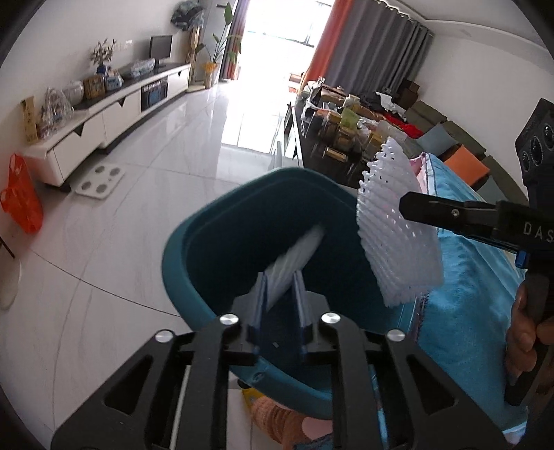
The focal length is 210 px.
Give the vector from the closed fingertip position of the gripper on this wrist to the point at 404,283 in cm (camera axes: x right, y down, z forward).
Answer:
(9.7, 1.1, 0.9)

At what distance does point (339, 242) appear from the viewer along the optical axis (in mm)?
253

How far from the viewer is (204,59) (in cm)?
207.1

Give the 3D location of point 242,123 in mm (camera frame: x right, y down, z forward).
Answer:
(-332, -924, 1801)

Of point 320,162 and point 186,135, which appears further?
point 186,135

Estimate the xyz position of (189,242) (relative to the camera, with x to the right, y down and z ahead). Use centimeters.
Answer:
(-6.8, 1.4, 15.3)

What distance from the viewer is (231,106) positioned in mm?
2055

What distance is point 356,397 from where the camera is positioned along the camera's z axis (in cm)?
3.9

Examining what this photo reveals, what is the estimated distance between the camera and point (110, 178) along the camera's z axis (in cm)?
93.3

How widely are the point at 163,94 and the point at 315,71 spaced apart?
232.4 centimetres

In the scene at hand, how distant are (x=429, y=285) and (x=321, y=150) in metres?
0.887

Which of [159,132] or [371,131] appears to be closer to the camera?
[371,131]

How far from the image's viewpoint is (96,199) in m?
0.819

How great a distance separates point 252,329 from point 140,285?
2.648 feet

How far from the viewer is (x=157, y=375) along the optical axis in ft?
0.143

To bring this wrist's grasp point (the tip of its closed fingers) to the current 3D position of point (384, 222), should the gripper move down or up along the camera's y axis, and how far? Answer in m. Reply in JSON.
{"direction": "up", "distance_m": 0.036}

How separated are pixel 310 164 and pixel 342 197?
60.7cm

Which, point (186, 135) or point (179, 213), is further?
point (186, 135)

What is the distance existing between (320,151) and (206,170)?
0.697 meters

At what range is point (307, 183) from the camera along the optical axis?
22.8 cm

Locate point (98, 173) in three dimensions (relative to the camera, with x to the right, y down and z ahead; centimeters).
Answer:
(-109.1, -30.2, 92.1)

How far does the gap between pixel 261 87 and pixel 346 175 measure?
9.942 ft

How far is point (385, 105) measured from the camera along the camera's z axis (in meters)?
2.194

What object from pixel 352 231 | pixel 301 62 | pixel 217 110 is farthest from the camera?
pixel 301 62

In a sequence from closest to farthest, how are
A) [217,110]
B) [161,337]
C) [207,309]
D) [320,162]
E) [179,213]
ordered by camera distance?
[161,337], [207,309], [320,162], [179,213], [217,110]

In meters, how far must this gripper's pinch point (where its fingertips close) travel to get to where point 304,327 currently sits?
0.059

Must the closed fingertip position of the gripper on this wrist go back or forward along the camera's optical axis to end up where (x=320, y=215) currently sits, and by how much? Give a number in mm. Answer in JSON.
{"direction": "forward", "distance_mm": 113}
